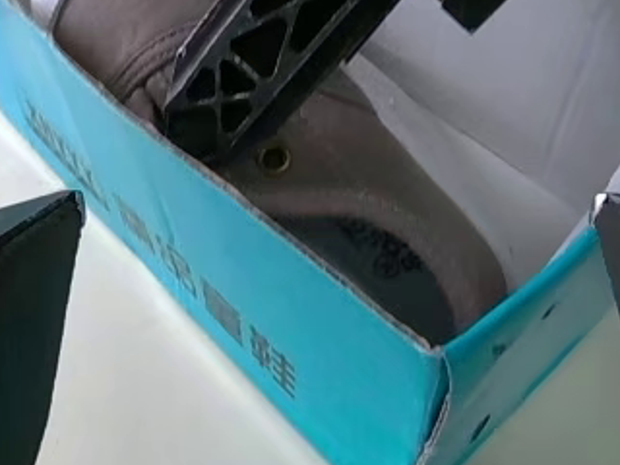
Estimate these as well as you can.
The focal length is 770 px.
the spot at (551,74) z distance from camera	21.7 cm
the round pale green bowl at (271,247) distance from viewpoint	no round pale green bowl in this image
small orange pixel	not in this picture
